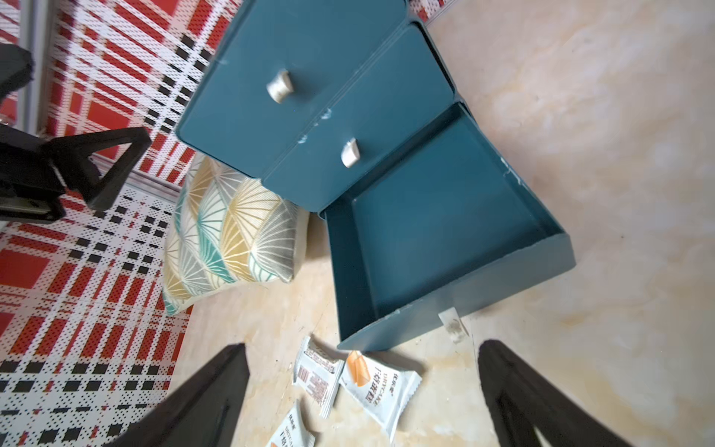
Question: Follow the gripper's pointing line: does it get within 0.05 metres of the bottom drawer seen at [445, 235]?
Answer: no

Question: Which way should the end effector shift to line up with the white cookie packet seen at [381, 385], left or right? Tell me briefly.
Answer: Right, I think.

Question: What advance is still needed to bring the fingertips level with the bottom drawer seen at [445, 235]? (in m) Tell me briefly.
Answer: Approximately 0.16 metres.

Question: Along the approach direction, how far must the gripper still advance to reach the white cookie packet seen at [381, 385]? (in m) Tell me briefly.
Answer: Estimated 0.08 metres.

